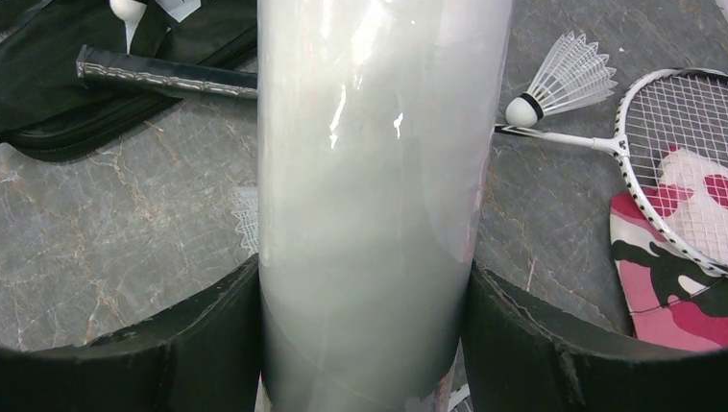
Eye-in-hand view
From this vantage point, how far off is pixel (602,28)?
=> About 386mm
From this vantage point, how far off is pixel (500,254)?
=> About 330mm
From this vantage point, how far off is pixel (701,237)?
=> About 316mm
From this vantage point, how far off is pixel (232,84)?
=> About 302mm
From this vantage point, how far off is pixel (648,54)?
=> About 385mm
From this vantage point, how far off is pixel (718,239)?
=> About 316mm
